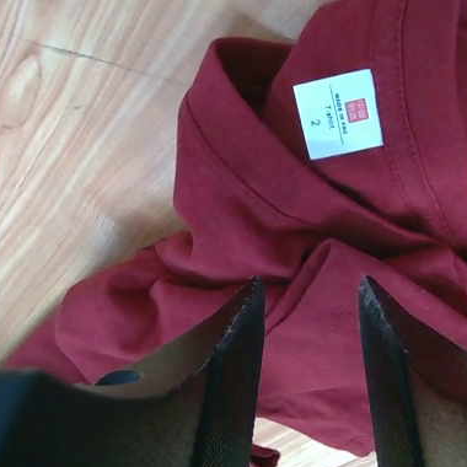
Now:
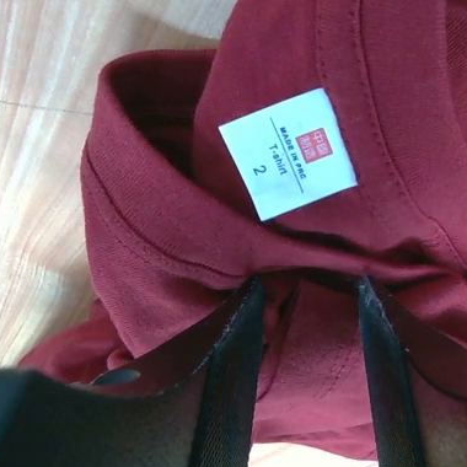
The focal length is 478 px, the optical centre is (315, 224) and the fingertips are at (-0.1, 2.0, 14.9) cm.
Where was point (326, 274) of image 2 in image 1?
[346, 224]
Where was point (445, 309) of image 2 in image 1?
[435, 276]
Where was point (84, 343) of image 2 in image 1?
[133, 272]
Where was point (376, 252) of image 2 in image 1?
[386, 214]
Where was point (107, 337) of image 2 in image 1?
[151, 269]
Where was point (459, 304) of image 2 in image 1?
[445, 272]
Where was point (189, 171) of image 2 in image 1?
[263, 119]
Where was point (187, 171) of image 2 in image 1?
[261, 118]
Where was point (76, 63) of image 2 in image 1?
[186, 43]
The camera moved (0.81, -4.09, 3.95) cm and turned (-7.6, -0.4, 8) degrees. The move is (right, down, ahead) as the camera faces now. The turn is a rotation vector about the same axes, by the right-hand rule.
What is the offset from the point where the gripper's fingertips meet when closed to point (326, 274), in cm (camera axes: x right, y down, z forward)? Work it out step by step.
In image 1: (346, 224)
Lens distortion: small
Corrected for the turn = (346, 224) rotated by (7.6, 0.4, -8) degrees = (345, 156)
Shift in y = 156 - 274 = -118 px
Pixels from centre = 156 - 224 = -68 px
Depth = (focal length · move down - pixels from centre · move ahead) / shift = (478 · (-4.09) - (-68) · 3.95) / (-118) = (-1955.02 - (-268.6)) / (-118) = -1686.42 / (-118) = 14.3 cm
Right of the camera = (x - centre x) · depth / focal length = (326 - 315) · 14.3 / 478 = 0.3 cm
Down from the camera = (y - centre y) · depth / focal length = (274 - 224) · 14.3 / 478 = 1.5 cm
From the fingertips = (right, down, depth) - fingertips = (0.3, 1.5, 14.3) - (-0.1, 2.0, 14.9) = (0.4, -0.5, -0.6) cm
Would the fingertips close on that exact spot? yes
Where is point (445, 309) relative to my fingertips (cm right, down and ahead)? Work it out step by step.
In image 1: (435, 276)
Lens distortion: small
Corrected for the turn = (435, 276) rotated by (7.6, 0.4, -8) degrees = (440, 195)
Shift in y = 195 - 309 = -114 px
Pixels from centre = 195 - 224 = -29 px
Depth = (focal length · move down - pixels from centre · move ahead) / shift = (478 · (-4.09) - (-29) · 3.95) / (-114) = (-1955.02 - (-114.55)) / (-114) = -1840.47 / (-114) = 16.1 cm
Right of the camera = (x - centre x) · depth / focal length = (445 - 315) · 16.1 / 478 = 4.4 cm
Down from the camera = (y - centre y) · depth / focal length = (309 - 224) · 16.1 / 478 = 2.9 cm
From the fingertips = (right, down, depth) - fingertips = (4.4, 2.9, 16.1) - (-0.1, 2.0, 14.9) = (4.5, 0.9, 1.2) cm
Would the fingertips close on that exact spot? maybe
